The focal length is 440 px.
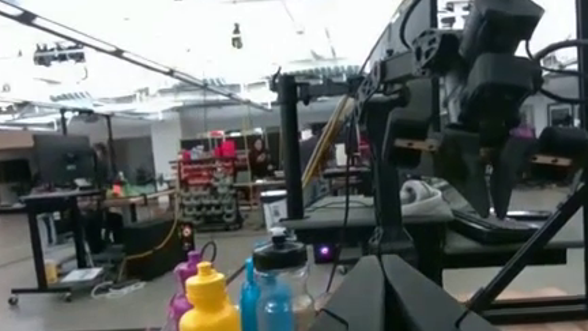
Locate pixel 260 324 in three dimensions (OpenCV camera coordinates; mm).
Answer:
(-41, 199, 546)

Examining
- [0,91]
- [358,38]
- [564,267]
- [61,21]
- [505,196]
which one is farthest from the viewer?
[0,91]

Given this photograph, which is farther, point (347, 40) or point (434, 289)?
point (347, 40)

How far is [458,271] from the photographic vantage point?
109.1 cm

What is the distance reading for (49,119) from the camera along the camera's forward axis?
6.232 meters

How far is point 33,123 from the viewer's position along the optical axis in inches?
245.71

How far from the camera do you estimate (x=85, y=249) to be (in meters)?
4.742

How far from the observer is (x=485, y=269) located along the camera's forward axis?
1.118m

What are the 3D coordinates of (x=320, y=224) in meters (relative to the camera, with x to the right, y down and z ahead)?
(0.073, 0.157, 1.173)

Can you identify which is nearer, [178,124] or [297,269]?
[297,269]

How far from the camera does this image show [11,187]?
6.458m

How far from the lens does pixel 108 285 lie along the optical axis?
450.5 cm

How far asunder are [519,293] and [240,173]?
16.444 feet

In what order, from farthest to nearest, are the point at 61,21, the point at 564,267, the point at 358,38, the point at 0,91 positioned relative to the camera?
the point at 0,91
the point at 358,38
the point at 61,21
the point at 564,267

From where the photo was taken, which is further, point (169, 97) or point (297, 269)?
point (169, 97)

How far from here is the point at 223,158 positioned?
567.4cm

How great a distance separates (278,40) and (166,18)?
1.284 metres

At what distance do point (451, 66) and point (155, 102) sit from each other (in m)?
5.885

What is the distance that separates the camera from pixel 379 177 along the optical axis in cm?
75.1

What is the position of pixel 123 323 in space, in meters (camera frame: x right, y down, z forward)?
(-1.305, 1.219, 3.463)

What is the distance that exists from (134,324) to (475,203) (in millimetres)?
3568

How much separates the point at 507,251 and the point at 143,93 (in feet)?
18.579

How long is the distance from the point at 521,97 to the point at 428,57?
13.9 cm
